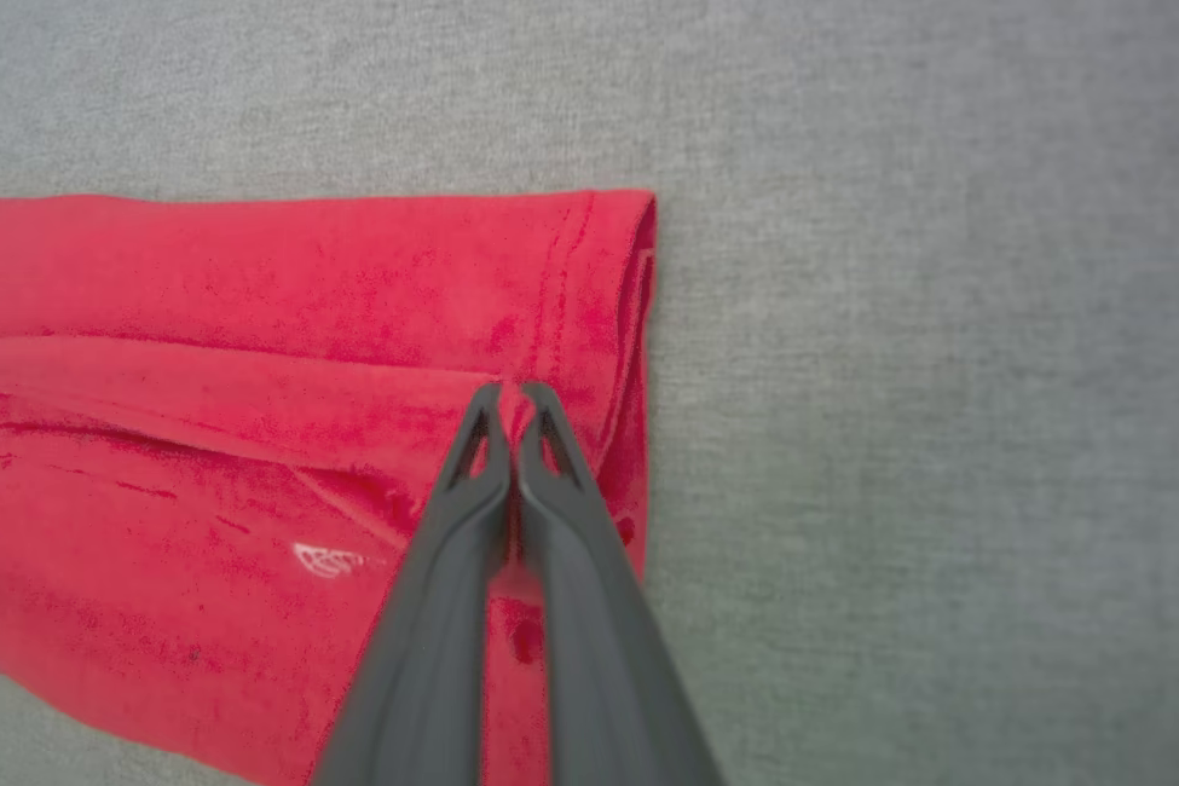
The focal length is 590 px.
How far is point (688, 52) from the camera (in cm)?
14.3
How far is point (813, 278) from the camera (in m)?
0.126
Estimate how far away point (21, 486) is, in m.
0.181
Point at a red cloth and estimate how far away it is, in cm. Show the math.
Position in the image: (114, 498)
Edges: (193, 204), (196, 757)
Apparent size = sqrt((196 - 193)^2 + (757 - 204)^2) = 553 px
Physical size ≈ 15.3 cm
Distance = focal length * physical size / apparent size = 590 * 15.3 / 553 = 16.3 cm
